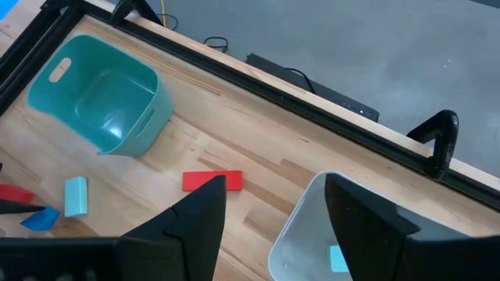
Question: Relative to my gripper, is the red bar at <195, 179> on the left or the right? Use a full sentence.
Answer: To line up with the red bar at <195, 179>, the gripper must shift left.

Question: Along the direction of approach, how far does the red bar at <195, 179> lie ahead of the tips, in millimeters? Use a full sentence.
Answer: Counting only the direction the gripper points, the red bar at <195, 179> is ahead of the jaw tips by 244 mm.

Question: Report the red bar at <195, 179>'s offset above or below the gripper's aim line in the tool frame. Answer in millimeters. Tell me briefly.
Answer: Move the gripper 134 mm down.

